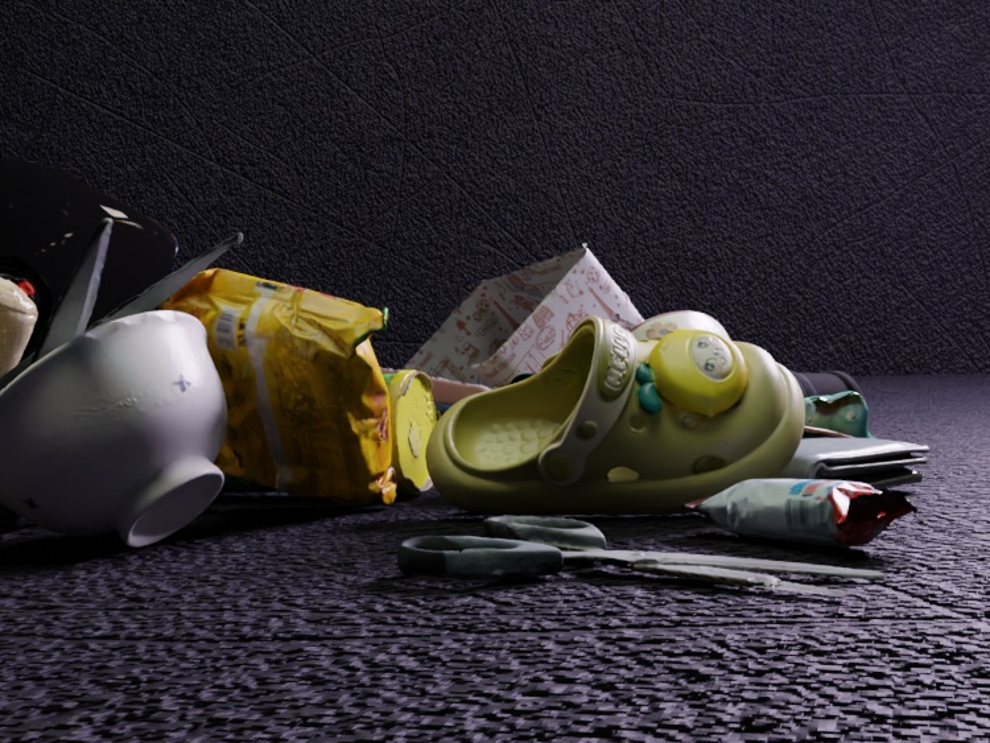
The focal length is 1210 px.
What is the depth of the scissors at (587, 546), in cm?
43.8
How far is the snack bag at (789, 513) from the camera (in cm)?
49.6
